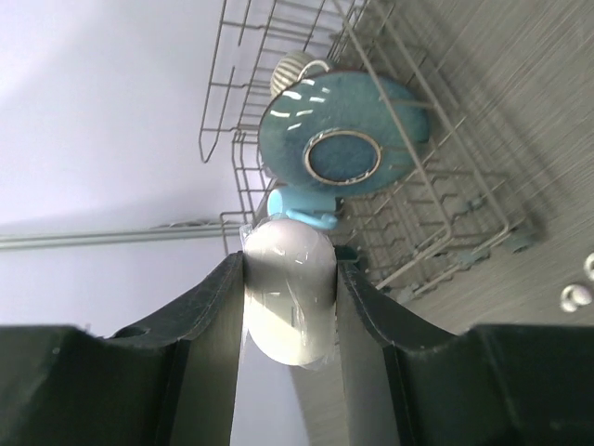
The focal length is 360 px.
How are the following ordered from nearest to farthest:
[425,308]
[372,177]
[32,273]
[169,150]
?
1. [372,177]
2. [425,308]
3. [169,150]
4. [32,273]

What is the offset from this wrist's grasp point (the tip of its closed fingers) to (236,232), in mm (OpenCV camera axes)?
(-195, 15, 1007)

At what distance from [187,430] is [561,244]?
403 mm

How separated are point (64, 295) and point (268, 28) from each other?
0.784m

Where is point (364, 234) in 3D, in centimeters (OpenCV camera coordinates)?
(11.3, 2.1, 62.6)

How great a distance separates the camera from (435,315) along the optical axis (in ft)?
1.649

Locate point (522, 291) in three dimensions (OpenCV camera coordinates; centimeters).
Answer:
(24.5, 7.5, 39.5)

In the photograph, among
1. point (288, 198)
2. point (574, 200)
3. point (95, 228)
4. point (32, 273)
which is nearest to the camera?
point (574, 200)

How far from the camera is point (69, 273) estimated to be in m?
0.920

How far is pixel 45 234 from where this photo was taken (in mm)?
929

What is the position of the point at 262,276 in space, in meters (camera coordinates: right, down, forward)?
(-0.014, 0.021, 0.140)

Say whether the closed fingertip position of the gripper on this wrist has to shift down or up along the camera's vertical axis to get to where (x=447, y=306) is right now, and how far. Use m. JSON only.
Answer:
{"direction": "down", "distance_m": 0.094}

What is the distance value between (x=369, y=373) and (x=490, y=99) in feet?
1.420

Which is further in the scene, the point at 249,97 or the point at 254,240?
the point at 249,97

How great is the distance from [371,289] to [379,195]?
501mm

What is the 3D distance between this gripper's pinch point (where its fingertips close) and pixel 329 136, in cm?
28.7

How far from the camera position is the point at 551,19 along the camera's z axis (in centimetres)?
35.4

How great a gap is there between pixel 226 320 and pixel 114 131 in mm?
737

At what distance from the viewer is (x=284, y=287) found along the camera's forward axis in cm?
14.0

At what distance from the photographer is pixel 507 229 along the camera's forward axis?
31.3 cm

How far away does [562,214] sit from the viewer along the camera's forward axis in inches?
13.95

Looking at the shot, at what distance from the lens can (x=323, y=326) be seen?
148 mm

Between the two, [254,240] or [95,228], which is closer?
[254,240]

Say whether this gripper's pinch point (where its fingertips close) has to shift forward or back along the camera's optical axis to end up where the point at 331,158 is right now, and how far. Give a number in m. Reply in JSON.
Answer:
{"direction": "forward", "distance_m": 0.294}

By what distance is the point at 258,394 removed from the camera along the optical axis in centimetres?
93.6

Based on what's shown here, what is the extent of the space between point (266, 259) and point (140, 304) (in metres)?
0.924
